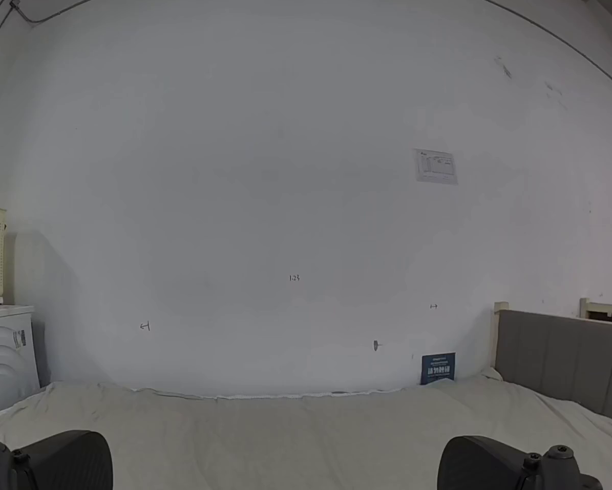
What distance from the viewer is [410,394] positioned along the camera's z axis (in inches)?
38.46

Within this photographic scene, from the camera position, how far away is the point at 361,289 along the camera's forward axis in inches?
46.28

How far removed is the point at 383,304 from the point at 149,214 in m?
1.072

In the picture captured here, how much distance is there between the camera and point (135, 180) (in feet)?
3.816

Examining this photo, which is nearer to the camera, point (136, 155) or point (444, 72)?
point (136, 155)

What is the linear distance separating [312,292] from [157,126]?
1.045 metres

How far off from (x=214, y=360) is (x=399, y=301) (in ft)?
2.665

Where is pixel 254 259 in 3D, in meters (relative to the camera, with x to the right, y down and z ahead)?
(-0.207, 0.055, 1.157)

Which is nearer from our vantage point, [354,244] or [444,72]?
[354,244]

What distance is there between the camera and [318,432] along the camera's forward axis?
27.80 inches

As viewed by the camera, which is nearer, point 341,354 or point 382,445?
point 382,445

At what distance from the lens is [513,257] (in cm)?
126.2

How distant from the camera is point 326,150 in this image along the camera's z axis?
1.244 m

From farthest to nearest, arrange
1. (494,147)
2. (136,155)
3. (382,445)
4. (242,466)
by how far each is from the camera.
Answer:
(494,147) → (136,155) → (382,445) → (242,466)

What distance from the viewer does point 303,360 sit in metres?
1.113

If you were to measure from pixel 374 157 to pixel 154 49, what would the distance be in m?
1.318

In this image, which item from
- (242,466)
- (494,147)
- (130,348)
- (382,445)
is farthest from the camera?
(494,147)

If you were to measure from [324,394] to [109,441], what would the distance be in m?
0.811

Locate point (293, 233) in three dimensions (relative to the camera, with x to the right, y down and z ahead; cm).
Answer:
(-5.1, -4.7, 118.3)

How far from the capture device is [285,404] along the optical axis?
0.926 metres

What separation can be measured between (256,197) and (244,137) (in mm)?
291

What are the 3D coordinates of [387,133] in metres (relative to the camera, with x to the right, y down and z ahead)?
(0.382, -0.524, 1.282)

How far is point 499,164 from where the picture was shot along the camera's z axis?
1324 mm
